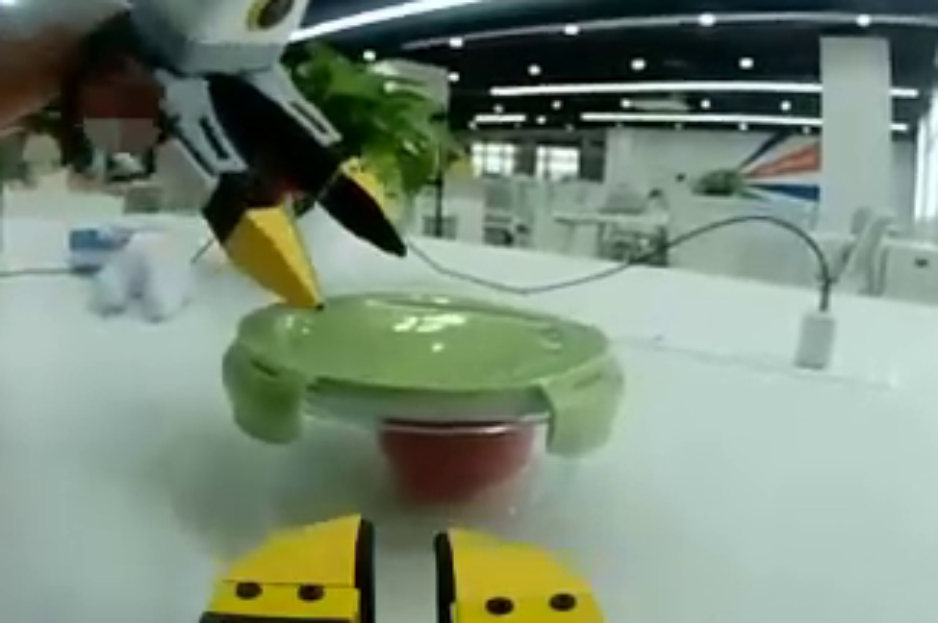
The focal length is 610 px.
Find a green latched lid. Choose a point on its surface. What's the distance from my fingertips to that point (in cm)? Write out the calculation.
Where the fingertips would meet: pixel (489, 489), depth ≈ 12.8 cm
Green latched lid: pixel (396, 356), depth ≈ 24.5 cm
Ahead = object depth - fingertip depth = 24.5 - 12.8 = 11.7 cm
Right of the fingertips ≈ -2.8 cm
Down from the fingertips ≈ -0.8 cm
Total distance = √(ahead² + right² + down²) = √(11.7² + (-2.8)² + (-0.8)²) = 12.1 cm
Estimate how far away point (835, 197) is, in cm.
423.7
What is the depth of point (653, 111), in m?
5.042
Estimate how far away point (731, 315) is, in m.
0.698
